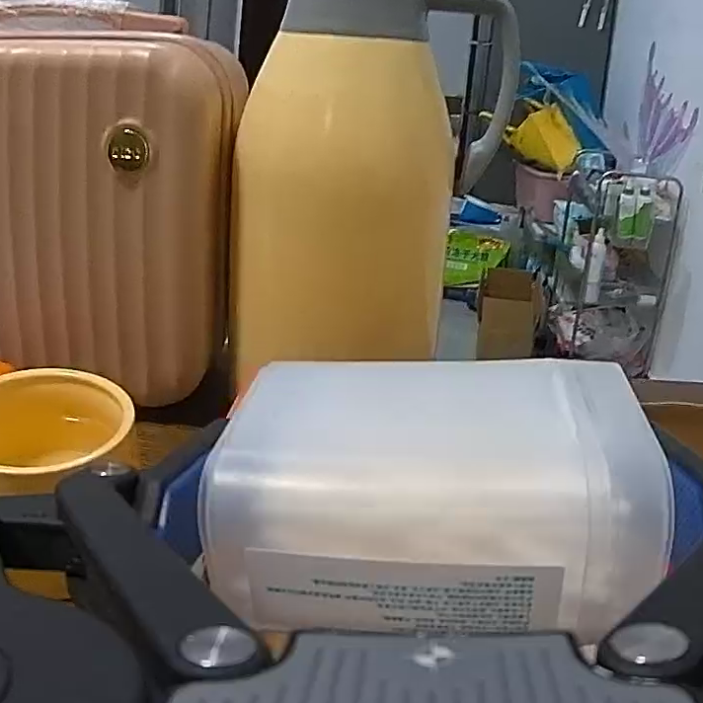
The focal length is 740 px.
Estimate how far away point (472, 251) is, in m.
2.742
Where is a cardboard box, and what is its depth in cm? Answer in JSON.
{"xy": [507, 297], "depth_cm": 217.0}
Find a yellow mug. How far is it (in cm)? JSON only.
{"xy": [20, 430], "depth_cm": 32.7}
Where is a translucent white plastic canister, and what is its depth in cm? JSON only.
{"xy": [376, 503], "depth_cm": 10.8}
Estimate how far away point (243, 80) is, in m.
0.484
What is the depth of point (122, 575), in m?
0.069
